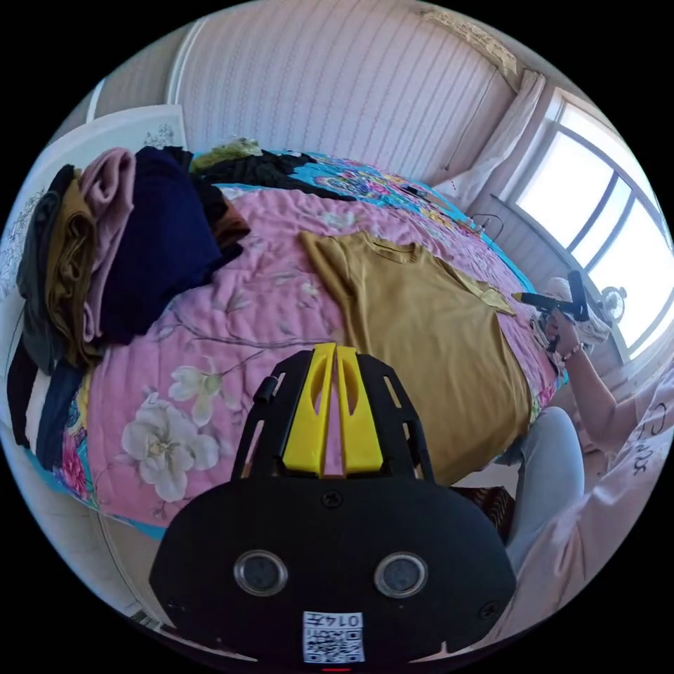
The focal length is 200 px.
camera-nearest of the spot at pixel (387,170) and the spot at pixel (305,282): the spot at pixel (305,282)
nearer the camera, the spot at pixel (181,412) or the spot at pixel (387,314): the spot at pixel (181,412)
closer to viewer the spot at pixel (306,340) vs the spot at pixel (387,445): the spot at pixel (387,445)
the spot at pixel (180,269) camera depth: 21 cm
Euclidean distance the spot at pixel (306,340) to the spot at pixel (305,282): 13 cm
